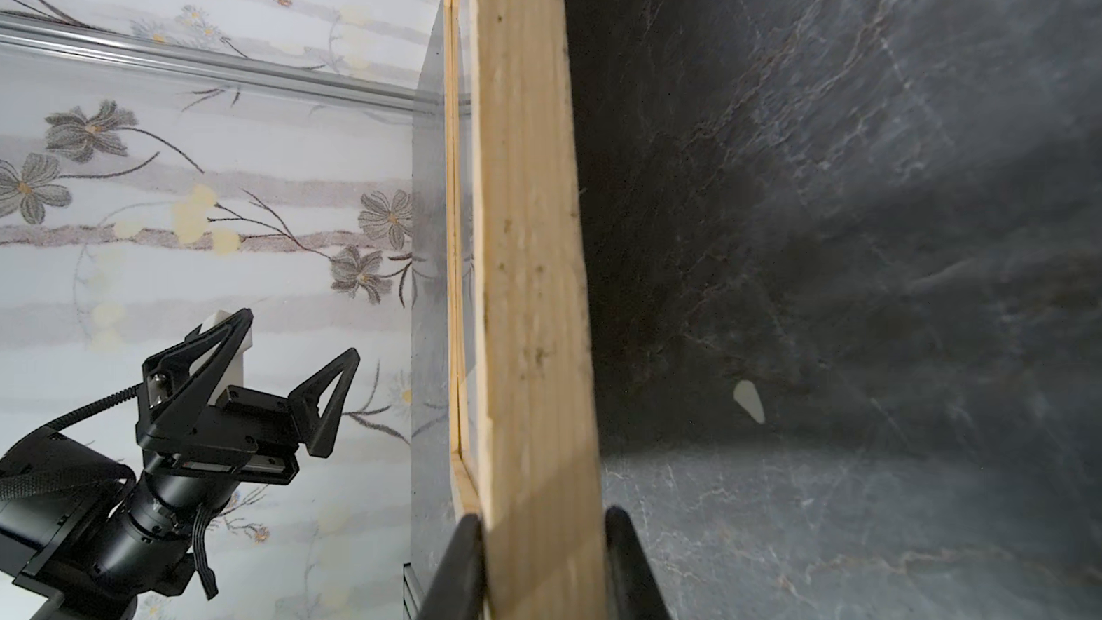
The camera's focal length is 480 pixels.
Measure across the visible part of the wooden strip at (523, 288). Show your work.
True size ≈ 2.0 cm
Opposite edges: (475, 291), (585, 285)
Apparent size = sqrt((585 - 475)^2 + (291 - 285)^2) = 110 px
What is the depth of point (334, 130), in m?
0.823
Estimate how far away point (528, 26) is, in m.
0.094
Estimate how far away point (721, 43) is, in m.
0.154
